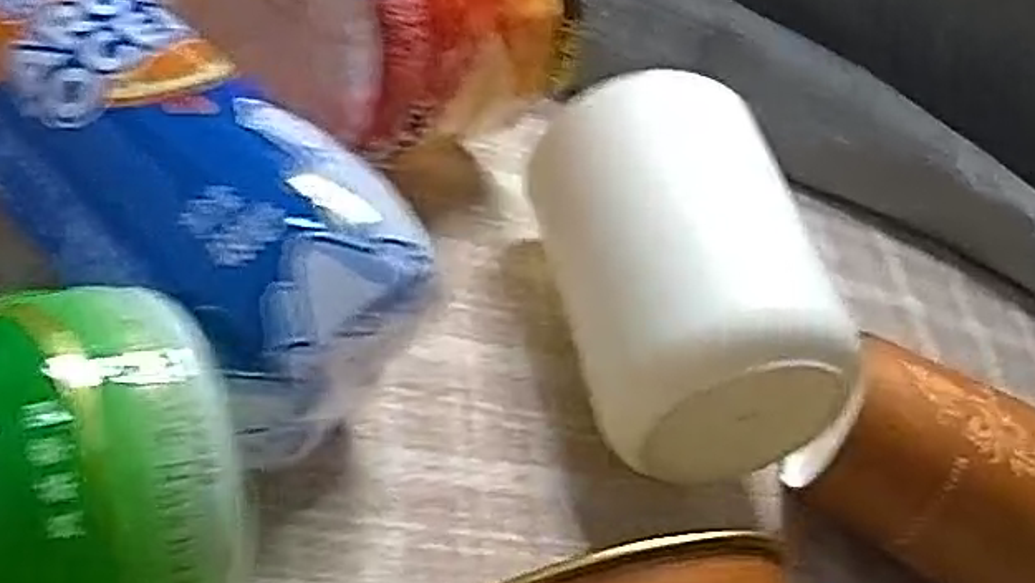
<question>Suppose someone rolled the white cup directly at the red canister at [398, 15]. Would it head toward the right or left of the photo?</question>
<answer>left</answer>
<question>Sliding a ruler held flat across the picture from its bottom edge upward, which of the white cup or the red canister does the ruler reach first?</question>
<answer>the white cup</answer>
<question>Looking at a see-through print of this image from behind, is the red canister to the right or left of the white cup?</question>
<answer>right</answer>
